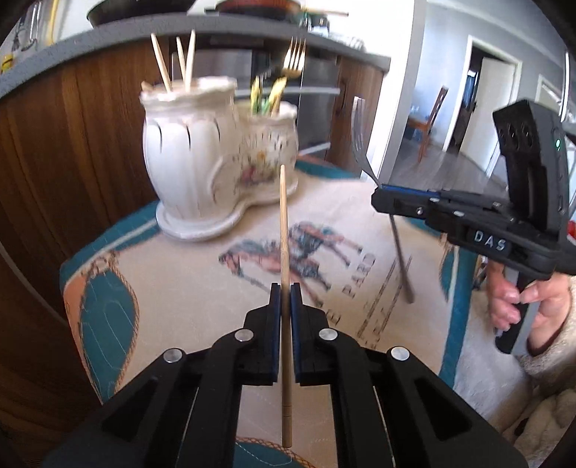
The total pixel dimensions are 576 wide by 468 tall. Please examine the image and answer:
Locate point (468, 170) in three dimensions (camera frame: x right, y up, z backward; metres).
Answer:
(2.528, 0.892, -2.358)

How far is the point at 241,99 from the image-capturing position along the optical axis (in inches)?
17.47

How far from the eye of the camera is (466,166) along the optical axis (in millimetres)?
2469

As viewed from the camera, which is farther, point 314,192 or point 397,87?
point 397,87

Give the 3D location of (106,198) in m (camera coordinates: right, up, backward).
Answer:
(-0.374, 0.074, -0.357)

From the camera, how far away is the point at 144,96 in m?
0.139

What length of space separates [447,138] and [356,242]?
375.8cm

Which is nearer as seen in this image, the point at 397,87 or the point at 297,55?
the point at 297,55

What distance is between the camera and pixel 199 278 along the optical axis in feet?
0.651

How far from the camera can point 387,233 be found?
273 mm

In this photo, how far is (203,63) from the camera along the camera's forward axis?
354mm

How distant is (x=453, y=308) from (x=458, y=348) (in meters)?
0.049

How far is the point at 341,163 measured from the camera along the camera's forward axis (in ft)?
3.459

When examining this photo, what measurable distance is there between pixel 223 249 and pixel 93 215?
361 millimetres

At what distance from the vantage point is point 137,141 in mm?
352

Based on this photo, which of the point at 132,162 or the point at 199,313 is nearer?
the point at 199,313

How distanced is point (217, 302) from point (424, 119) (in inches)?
115.07
